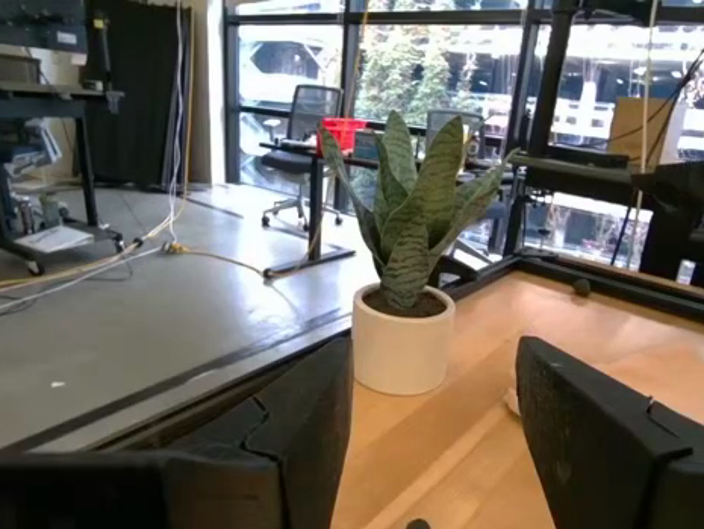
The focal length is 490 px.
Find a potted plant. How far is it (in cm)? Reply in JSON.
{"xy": [417, 209], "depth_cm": 40.5}
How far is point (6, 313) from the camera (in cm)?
223.1
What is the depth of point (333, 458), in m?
0.085
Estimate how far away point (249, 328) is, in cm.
233.8
